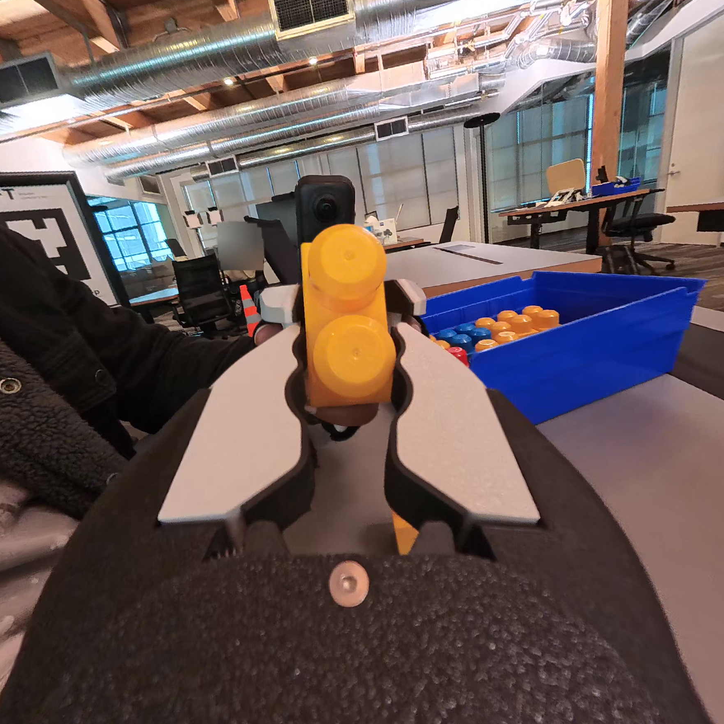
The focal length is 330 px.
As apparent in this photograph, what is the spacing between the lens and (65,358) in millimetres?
301

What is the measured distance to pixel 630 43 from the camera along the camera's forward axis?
13.407ft

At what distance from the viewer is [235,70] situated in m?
3.050

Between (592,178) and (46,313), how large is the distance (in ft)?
16.178

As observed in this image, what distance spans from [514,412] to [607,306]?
17.79 inches

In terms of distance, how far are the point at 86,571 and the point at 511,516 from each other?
7.4cm

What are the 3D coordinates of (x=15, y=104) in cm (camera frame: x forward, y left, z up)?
(279.2, 316.2, 233.8)

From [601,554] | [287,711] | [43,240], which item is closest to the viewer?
[287,711]

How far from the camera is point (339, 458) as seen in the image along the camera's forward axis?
0.339 m

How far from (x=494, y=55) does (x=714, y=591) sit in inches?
247.87

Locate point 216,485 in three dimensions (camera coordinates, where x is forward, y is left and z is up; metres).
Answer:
(0.067, 0.030, -0.025)

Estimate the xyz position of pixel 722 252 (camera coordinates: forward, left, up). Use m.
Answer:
(3.688, -3.836, 1.174)

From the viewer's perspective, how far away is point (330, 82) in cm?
461.8

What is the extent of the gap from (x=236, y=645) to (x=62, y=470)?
1.057 feet

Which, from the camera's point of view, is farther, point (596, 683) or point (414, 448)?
point (414, 448)

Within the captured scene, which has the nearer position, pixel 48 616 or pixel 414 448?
pixel 48 616

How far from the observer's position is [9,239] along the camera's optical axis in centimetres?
30.8

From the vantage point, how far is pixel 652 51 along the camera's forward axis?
168.51 inches

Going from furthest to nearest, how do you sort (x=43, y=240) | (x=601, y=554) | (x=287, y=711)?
1. (x=43, y=240)
2. (x=601, y=554)
3. (x=287, y=711)

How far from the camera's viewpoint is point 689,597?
0.612 ft

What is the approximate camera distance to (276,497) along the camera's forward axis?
0.223ft

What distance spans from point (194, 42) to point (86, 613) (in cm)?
419.0
